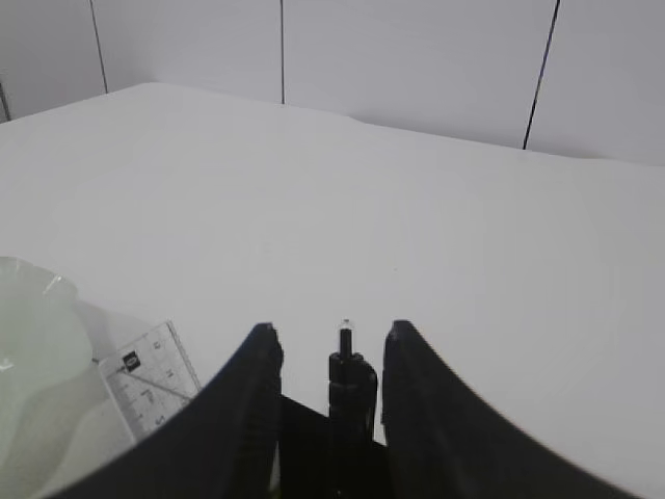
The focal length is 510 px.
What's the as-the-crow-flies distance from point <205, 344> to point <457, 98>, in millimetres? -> Close to 544 mm.
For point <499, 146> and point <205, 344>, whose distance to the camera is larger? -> That would be point <499, 146>.
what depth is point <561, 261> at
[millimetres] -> 461 mm.
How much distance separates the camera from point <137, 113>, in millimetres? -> Roughly 799 mm from the viewpoint.
